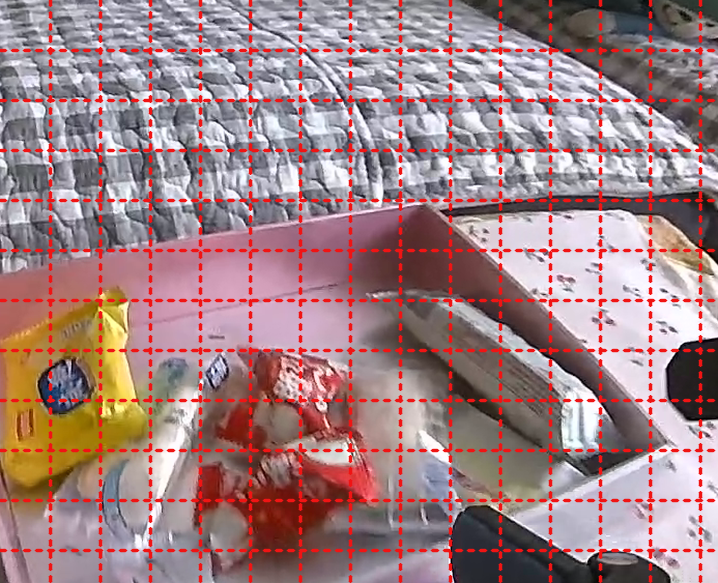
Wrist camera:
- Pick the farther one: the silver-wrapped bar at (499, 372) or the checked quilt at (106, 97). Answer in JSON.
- {"value": "checked quilt"}
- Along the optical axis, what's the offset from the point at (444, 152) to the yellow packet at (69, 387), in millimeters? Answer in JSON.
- {"value_mm": -193}
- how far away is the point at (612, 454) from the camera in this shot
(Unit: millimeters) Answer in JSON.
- {"value_mm": 303}
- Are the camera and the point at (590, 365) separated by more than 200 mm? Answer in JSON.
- {"value": true}
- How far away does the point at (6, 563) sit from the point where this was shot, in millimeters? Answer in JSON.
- {"value_mm": 200}
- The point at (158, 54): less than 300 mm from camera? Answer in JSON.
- {"value": false}
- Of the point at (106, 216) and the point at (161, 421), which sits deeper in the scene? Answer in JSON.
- {"value": "point at (106, 216)"}
